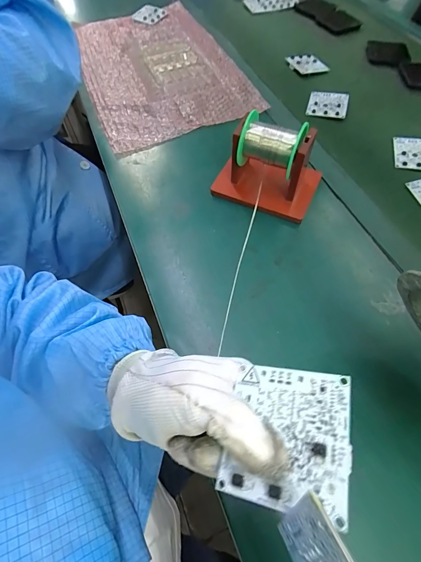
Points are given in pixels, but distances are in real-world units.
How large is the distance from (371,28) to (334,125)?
38.9 centimetres

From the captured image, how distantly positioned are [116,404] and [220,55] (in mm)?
701

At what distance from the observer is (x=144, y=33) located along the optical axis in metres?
0.687

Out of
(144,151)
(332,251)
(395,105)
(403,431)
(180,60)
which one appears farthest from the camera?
(180,60)

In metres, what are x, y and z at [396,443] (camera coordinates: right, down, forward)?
(0.178, 0.155, 0.292)

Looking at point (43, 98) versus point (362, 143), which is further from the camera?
point (362, 143)

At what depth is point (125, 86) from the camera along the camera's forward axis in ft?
1.932

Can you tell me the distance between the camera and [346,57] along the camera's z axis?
649 mm

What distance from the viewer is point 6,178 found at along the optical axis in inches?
20.84

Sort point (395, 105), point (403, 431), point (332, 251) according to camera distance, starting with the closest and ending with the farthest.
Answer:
point (403, 431) → point (332, 251) → point (395, 105)

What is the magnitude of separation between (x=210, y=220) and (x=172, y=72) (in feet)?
1.255

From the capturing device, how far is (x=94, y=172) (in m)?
0.683

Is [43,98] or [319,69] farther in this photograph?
[319,69]

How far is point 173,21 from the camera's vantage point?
0.692m

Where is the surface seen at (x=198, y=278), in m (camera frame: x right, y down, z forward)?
(-0.015, -0.004, 0.387)

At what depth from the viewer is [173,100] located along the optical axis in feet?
1.842

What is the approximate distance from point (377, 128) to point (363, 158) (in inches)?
3.53

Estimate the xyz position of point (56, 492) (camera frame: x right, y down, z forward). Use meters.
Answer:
(-0.097, 0.134, 0.194)

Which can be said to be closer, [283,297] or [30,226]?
[283,297]

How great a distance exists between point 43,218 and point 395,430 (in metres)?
0.649

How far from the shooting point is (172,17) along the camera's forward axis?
710 mm

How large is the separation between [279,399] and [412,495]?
20.1 cm

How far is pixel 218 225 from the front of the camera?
42.7cm
